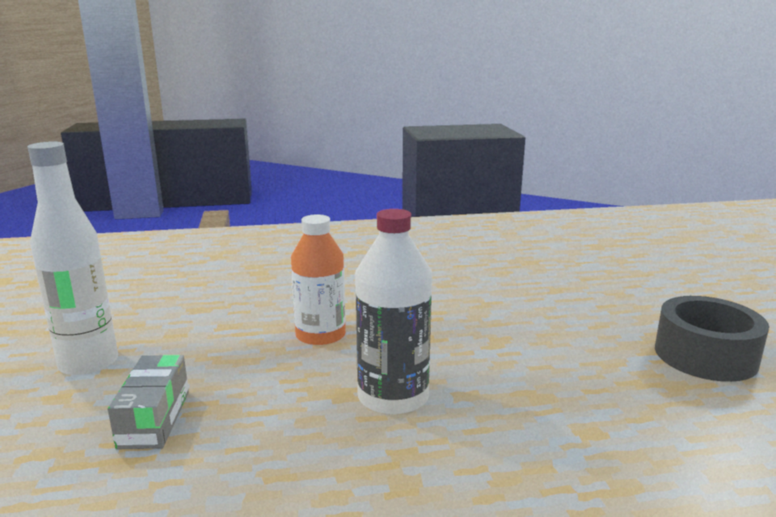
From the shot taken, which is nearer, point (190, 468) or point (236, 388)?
point (190, 468)

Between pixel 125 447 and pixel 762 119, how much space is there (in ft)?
10.718

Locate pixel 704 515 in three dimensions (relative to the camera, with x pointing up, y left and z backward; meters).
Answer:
(-0.192, -0.235, -0.477)

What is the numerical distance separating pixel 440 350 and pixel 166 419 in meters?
0.293

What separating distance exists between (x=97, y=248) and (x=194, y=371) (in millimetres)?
158

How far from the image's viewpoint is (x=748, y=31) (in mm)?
2922

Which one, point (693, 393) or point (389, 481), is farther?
point (693, 393)

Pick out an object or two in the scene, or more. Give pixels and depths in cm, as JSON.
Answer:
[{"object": "bottle", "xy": [393, 319], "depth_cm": 55.9}]

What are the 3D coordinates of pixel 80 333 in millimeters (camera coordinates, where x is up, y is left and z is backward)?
(-75, 308, -643)

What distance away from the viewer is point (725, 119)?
3081 millimetres

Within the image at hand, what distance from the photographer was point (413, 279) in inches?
21.81

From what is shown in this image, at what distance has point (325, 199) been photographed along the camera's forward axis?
3.535 metres

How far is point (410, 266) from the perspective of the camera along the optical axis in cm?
55.5

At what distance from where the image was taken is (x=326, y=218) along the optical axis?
69.4 cm

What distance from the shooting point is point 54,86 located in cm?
385.4

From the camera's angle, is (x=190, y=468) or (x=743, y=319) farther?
(x=743, y=319)

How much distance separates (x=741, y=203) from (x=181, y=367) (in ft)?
3.570

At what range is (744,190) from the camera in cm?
314.6
